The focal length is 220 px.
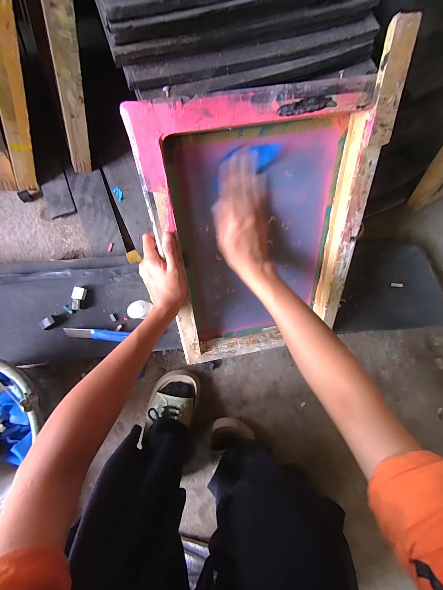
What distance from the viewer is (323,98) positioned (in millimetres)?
263

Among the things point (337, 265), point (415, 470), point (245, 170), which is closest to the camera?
point (415, 470)

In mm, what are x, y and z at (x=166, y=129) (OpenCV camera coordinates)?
(-60, -177, 243)

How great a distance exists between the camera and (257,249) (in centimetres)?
33.3

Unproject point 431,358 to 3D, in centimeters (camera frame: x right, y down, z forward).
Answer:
(54.6, 16.8, 60.1)

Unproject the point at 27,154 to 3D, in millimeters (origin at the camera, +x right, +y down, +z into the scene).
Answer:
(-399, -286, 449)

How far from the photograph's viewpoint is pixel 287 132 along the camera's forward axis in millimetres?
304

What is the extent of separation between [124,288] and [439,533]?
0.508 metres

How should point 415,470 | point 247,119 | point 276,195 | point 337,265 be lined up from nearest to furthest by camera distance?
point 415,470 → point 247,119 → point 276,195 → point 337,265

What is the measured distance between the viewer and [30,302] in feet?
1.457

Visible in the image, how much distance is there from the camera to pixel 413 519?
0.542 ft

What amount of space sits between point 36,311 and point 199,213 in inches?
15.80

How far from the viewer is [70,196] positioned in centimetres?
53.4

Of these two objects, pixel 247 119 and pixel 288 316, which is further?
pixel 288 316

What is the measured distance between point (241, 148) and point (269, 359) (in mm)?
433

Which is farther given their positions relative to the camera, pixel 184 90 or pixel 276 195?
pixel 276 195

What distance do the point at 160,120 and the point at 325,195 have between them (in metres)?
0.255

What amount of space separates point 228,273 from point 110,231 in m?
0.332

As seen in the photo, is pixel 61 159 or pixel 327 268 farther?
pixel 61 159

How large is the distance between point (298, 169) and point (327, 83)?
91 millimetres

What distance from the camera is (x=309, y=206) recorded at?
0.362 metres

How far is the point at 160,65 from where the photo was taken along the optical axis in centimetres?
25.6

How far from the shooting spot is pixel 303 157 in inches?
12.78
